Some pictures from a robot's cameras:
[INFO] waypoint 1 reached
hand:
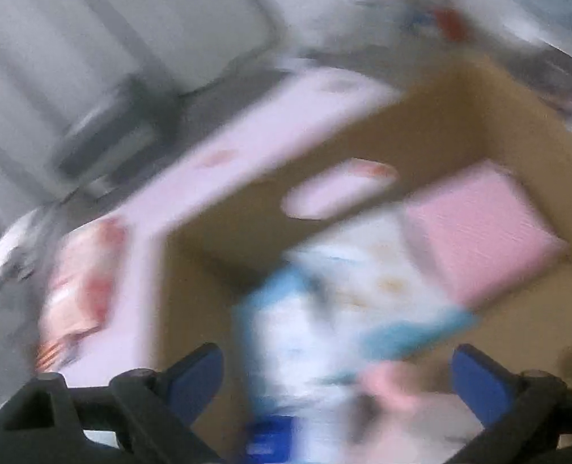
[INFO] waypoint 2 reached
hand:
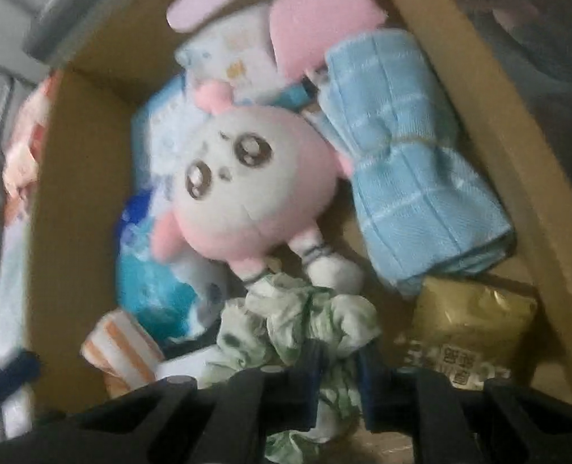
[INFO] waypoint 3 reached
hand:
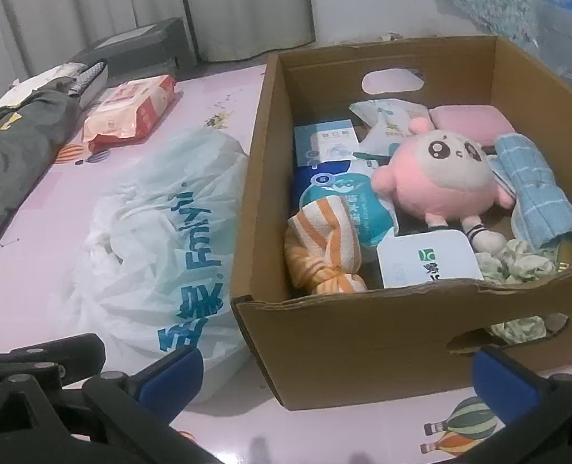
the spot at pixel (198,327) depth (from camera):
9.9 inches.
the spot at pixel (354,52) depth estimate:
18.8 inches.
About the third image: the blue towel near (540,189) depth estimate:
12.6 inches.
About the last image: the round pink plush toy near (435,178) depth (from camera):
12.8 inches.
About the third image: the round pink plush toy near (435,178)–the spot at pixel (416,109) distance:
7.7 inches.
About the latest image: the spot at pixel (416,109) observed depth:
19.0 inches.
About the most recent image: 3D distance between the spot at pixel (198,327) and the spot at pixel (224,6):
98.1 inches.
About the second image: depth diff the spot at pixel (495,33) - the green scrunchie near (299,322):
5.4 inches.
